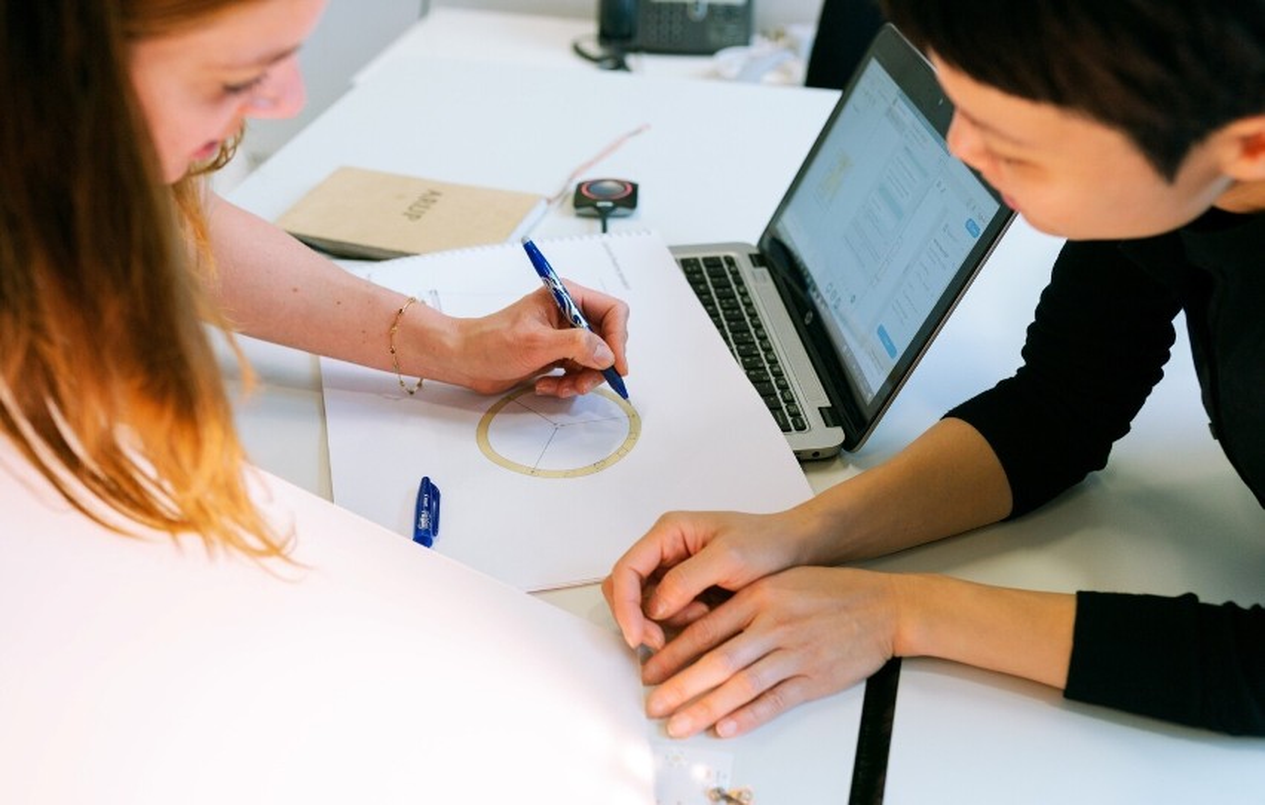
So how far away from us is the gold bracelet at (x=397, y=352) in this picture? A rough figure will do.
46 inches

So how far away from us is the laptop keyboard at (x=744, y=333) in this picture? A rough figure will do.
48 inches

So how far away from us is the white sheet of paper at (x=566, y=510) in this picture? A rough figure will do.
42 inches

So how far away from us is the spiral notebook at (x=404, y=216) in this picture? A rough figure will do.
54 inches

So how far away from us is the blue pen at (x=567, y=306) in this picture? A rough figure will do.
45 inches

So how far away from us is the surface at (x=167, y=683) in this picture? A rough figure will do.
35 inches

